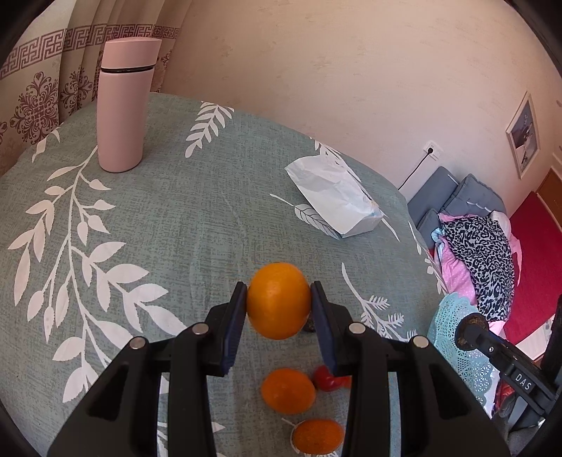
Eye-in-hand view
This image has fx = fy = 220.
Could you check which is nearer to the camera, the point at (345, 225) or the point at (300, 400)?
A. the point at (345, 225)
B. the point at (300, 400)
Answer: B
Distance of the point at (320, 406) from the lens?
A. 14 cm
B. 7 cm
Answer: A
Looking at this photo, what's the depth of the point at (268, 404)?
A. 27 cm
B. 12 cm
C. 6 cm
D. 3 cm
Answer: B
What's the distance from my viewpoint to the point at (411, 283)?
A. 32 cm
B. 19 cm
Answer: A
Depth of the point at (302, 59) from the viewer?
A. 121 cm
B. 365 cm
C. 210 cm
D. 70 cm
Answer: D
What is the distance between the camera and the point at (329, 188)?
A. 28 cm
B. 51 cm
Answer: A
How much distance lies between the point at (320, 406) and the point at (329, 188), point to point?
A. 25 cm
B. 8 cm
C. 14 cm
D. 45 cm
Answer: A
